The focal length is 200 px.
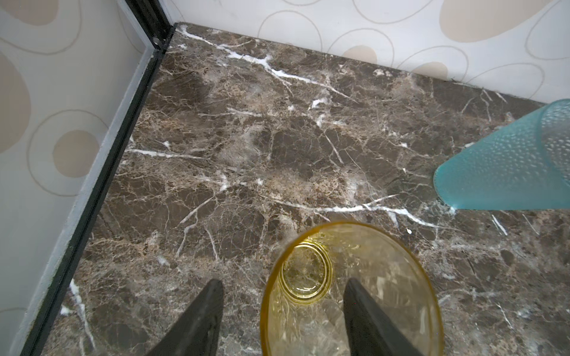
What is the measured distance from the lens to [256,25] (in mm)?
300

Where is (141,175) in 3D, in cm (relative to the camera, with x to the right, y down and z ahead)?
(-16.9, -0.1, 23.9)

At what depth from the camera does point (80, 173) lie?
266mm

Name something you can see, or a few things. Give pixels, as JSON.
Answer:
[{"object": "amber glass", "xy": [385, 278]}]

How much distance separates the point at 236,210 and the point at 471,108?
1.177 ft

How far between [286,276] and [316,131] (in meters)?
0.17

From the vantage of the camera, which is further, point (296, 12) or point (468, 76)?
point (468, 76)

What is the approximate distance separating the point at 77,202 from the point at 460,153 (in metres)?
0.48

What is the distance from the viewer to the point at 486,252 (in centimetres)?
24.0

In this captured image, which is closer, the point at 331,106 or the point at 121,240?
the point at 121,240

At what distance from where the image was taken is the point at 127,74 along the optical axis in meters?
0.31

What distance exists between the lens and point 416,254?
0.770 feet

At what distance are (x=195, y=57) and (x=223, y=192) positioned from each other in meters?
0.19

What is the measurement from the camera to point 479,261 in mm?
237

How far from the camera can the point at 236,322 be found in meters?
0.21

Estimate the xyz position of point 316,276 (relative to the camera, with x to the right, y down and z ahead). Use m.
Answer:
(0.037, 0.104, 0.223)

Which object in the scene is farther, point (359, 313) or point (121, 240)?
point (121, 240)

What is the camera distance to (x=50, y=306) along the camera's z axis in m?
0.23
